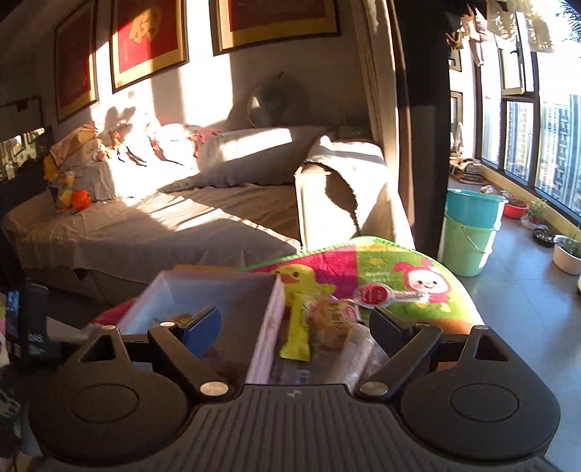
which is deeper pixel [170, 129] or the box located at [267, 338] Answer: Pixel [170, 129]
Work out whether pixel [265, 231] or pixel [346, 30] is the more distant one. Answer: Pixel [346, 30]
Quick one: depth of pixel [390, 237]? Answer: About 65.7 centimetres
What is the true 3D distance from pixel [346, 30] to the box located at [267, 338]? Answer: About 148.9 centimetres
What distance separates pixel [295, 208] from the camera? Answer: About 97.7 centimetres
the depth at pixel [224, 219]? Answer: About 93.9 centimetres
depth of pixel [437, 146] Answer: About 103.7 centimetres
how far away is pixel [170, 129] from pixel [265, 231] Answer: About 99.0 centimetres
